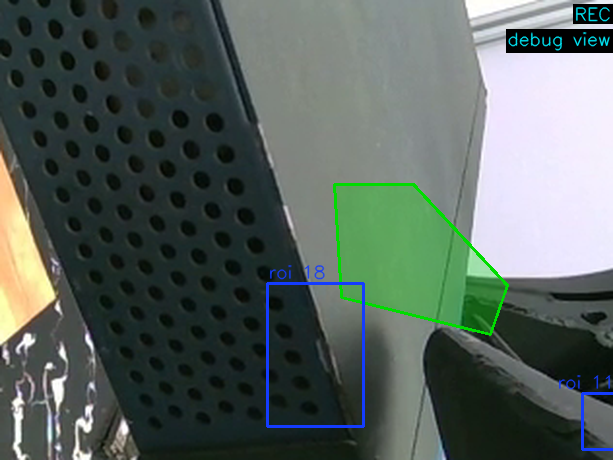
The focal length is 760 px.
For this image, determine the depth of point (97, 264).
12.5 cm
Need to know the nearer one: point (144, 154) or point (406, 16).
point (144, 154)
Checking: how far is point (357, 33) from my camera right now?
18.5 cm
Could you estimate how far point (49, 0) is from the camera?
11.2 cm
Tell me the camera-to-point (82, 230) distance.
12.3 cm
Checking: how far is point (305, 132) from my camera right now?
13.0 cm
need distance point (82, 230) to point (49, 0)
3.7 cm
